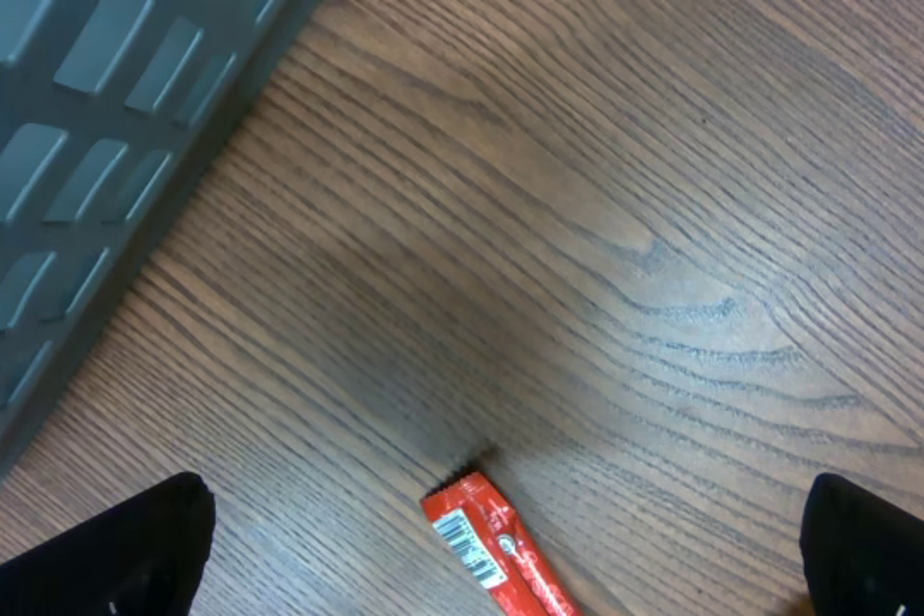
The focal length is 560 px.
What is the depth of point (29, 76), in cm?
11.0
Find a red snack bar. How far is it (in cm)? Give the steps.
Location: (469, 512)
Endpoints: (476, 576), (528, 534)
Size in pixels = sqrt((528 - 476)^2 + (576 - 534)^2) = 67 px
Physical size ≈ 2.7 cm
Distance = focal length * physical size / size in pixels = 560 * 2.7 / 67 = 22.6 cm
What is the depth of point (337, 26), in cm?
21.1
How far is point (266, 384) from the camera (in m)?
0.22
